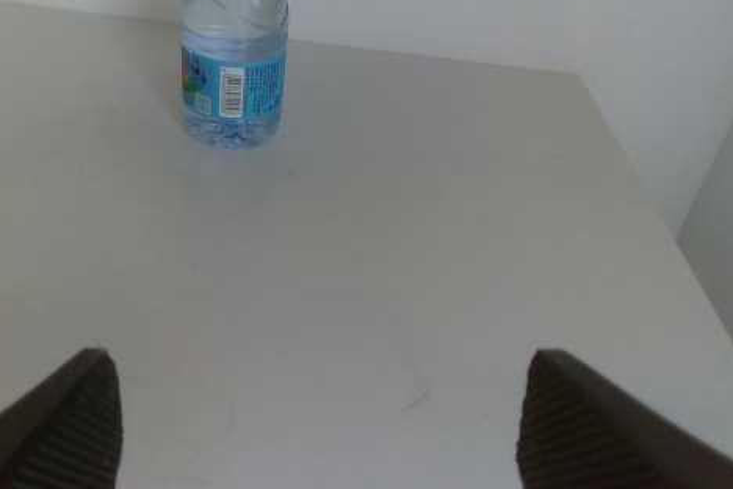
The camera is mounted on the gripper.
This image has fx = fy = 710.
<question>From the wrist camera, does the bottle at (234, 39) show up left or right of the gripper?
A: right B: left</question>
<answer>B</answer>
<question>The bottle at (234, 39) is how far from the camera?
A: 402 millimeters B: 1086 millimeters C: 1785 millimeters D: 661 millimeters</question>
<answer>A</answer>
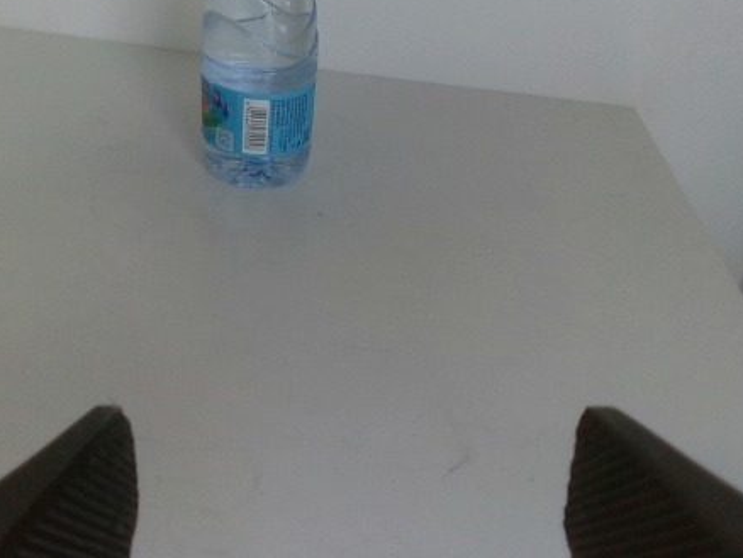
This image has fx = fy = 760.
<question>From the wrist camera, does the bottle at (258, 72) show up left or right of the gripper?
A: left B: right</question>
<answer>A</answer>
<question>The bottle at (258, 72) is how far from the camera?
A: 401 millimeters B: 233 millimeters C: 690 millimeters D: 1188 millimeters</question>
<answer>A</answer>
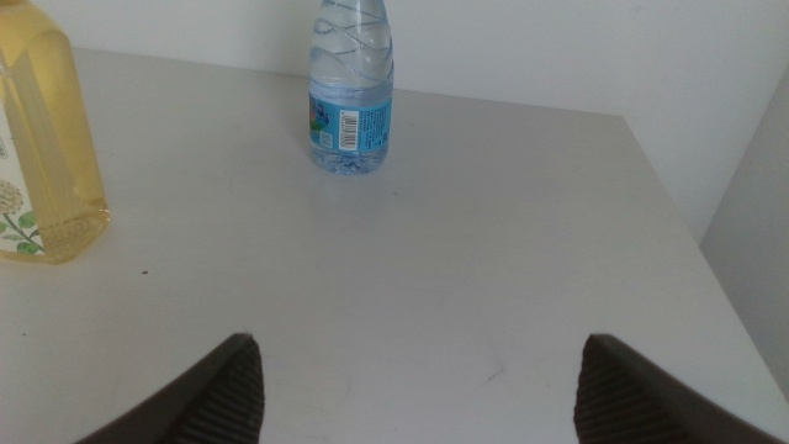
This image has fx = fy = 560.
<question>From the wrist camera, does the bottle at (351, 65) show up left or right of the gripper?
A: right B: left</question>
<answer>B</answer>
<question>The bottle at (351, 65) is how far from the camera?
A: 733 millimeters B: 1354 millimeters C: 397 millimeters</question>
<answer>C</answer>
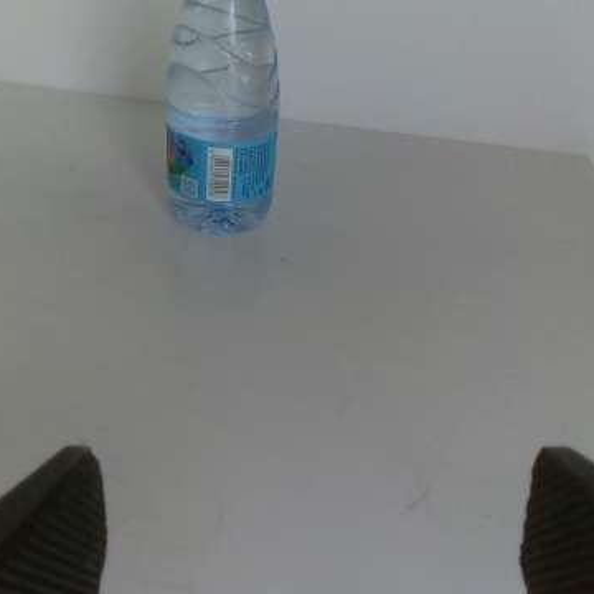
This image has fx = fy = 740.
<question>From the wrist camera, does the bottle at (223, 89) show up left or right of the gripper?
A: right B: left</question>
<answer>B</answer>
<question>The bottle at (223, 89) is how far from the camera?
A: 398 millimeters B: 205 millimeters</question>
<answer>A</answer>
